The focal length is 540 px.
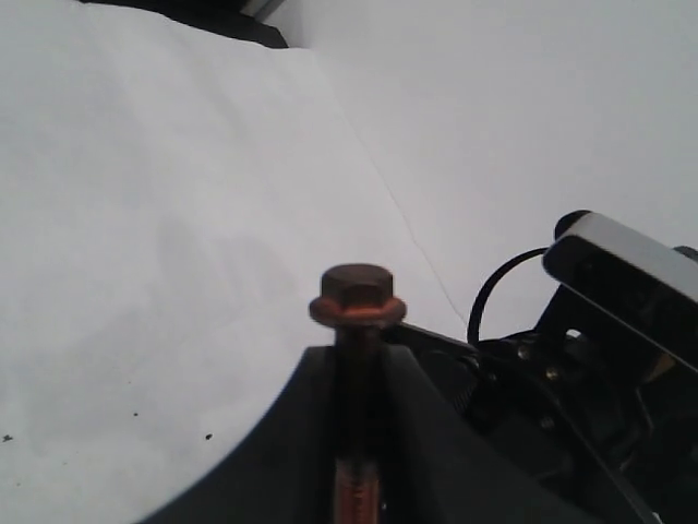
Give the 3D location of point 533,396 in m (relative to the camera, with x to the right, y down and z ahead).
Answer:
(0.064, 0.055, 0.189)

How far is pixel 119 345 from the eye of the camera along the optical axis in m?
0.32

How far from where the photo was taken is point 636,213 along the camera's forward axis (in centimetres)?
61.2

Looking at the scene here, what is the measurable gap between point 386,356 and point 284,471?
41 mm

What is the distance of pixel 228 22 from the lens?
670 mm

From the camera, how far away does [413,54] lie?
70.2 centimetres

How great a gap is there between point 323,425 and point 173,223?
1.148 ft

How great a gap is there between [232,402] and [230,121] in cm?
28.8

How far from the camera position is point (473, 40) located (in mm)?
663

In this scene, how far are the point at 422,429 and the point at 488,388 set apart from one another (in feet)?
0.41

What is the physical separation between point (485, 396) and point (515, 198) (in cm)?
51.4

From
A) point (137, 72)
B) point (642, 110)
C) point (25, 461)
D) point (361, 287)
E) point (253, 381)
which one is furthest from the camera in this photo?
point (642, 110)

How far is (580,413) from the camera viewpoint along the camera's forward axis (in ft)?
0.62

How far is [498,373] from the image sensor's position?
0.20m

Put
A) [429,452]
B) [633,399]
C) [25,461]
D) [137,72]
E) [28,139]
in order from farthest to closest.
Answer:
1. [137,72]
2. [28,139]
3. [25,461]
4. [633,399]
5. [429,452]

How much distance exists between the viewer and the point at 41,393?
0.28 metres

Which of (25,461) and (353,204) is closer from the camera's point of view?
(25,461)

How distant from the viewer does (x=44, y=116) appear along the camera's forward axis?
1.197ft

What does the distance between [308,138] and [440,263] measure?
0.25m

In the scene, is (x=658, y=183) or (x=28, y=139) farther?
(x=658, y=183)

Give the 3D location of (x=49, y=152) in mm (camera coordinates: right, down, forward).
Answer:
(-195, -56, 353)

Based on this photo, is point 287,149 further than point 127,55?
Yes

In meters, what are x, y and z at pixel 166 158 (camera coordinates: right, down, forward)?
(-0.148, -0.065, 0.438)
